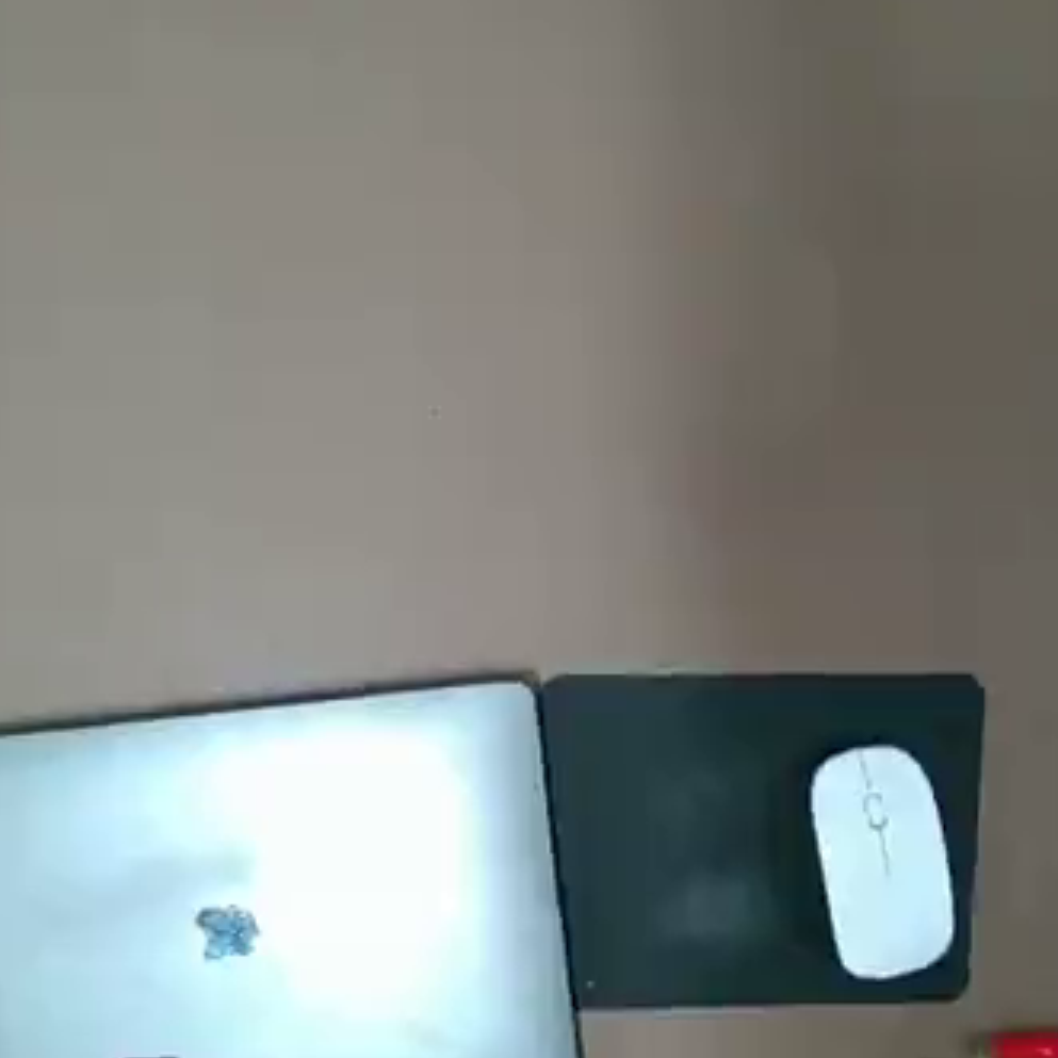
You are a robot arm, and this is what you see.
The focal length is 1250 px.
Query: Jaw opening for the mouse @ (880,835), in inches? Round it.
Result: 2 inches
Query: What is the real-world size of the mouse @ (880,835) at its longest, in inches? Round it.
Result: 4 inches
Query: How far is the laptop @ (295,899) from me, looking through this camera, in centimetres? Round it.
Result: 58 centimetres
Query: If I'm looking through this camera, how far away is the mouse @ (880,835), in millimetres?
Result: 568 millimetres
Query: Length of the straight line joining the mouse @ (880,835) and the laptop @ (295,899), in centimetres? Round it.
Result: 27 centimetres
